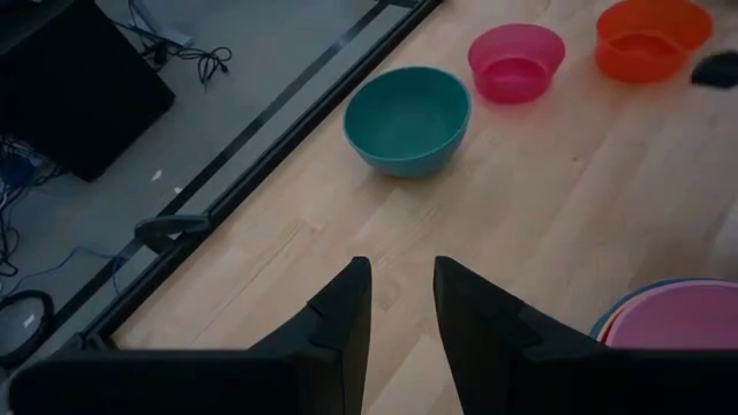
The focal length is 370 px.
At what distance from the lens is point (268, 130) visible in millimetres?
1736

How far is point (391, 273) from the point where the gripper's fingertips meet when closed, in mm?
304

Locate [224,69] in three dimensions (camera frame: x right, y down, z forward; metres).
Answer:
(-0.832, -0.798, 2.098)

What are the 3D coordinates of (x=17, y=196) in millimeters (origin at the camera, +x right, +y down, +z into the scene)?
(-1828, -74, 1910)

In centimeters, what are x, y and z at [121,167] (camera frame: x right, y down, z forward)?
(-124.6, -21.6, 184.4)

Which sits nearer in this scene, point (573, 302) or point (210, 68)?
point (573, 302)

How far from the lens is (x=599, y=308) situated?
344 mm

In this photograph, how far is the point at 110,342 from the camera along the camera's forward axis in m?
0.438

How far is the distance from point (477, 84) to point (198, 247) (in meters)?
0.432

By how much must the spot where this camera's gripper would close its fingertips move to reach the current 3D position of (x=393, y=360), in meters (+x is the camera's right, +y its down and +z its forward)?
(0.011, 0.126, 0.253)

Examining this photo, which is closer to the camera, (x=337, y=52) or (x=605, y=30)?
(x=605, y=30)

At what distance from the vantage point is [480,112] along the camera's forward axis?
1.643 ft

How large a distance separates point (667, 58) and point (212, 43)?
2.424 m

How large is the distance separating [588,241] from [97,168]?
215.8cm

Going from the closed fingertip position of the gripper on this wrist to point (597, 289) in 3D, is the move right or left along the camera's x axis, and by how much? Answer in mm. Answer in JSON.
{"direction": "right", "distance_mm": 206}

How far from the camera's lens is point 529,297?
0.363m

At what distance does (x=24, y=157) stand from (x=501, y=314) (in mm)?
2691

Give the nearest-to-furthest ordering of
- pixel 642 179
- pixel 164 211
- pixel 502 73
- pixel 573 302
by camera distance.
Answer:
pixel 573 302, pixel 642 179, pixel 502 73, pixel 164 211

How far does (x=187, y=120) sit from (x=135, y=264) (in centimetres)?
81.0

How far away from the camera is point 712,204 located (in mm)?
370

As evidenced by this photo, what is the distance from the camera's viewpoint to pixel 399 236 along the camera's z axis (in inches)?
16.95

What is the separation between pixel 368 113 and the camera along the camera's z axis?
48.0 cm

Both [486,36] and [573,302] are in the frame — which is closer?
[573,302]

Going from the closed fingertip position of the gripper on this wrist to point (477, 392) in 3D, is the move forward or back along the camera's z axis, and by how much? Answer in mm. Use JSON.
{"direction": "back", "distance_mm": 34}

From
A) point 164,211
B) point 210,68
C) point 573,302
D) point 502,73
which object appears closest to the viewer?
point 573,302

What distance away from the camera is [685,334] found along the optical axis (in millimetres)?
237

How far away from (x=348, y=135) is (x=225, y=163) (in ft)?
4.613
